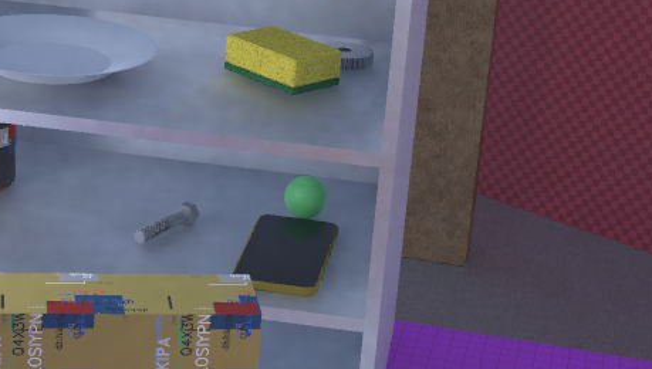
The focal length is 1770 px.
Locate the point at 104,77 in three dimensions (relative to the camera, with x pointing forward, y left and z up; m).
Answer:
(1.532, 0.193, 0.093)

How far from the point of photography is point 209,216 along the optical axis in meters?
1.639

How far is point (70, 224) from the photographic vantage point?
5.224 feet

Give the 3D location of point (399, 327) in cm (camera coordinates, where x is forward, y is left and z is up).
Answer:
(182.1, -7.6, -14.7)

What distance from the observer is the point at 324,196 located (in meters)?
1.641

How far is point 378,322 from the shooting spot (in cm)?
145.7

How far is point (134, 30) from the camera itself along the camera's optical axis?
160.5 centimetres

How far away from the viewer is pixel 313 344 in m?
1.738

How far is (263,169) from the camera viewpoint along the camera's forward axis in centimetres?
176.5

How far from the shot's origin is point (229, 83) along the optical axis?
5.070 ft

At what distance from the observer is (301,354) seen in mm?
1715
